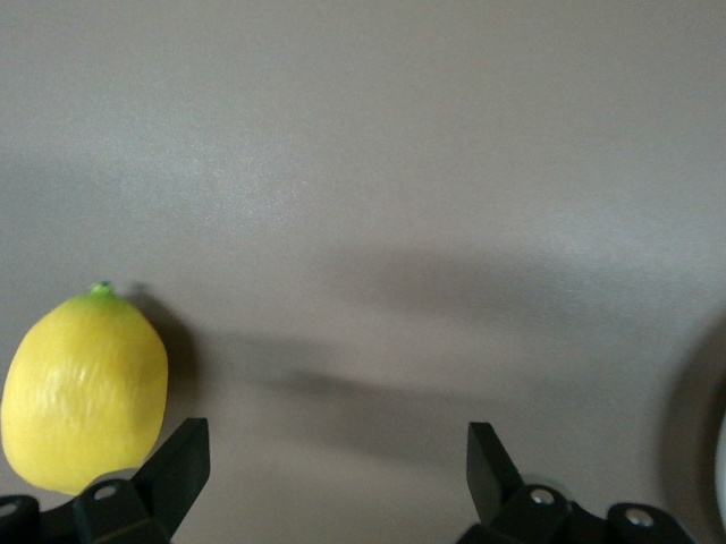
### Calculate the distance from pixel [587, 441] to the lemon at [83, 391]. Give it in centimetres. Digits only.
24.3

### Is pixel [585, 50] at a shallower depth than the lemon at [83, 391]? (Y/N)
N

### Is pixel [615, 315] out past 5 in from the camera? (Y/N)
Y

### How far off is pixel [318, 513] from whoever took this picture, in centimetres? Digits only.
23.8

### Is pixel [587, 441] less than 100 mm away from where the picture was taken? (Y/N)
N

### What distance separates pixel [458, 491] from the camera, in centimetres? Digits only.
23.7

